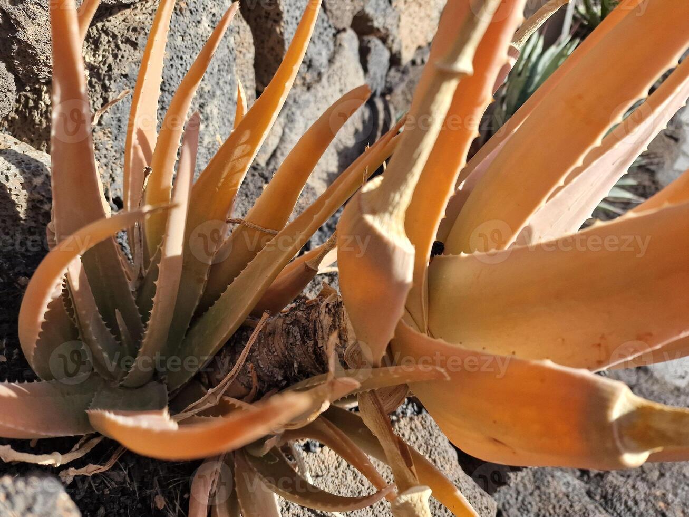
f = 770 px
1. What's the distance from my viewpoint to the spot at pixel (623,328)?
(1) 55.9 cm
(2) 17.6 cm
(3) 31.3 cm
(1) 55.9 cm
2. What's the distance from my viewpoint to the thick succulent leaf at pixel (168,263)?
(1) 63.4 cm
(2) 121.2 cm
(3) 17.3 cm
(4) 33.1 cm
(1) 63.4 cm
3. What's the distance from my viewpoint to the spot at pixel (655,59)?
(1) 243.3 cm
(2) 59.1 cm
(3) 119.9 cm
(2) 59.1 cm
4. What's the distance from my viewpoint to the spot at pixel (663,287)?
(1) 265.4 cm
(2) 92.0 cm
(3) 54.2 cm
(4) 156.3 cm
(3) 54.2 cm
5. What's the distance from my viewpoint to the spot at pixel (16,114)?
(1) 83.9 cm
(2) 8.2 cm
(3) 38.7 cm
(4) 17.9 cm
(1) 83.9 cm
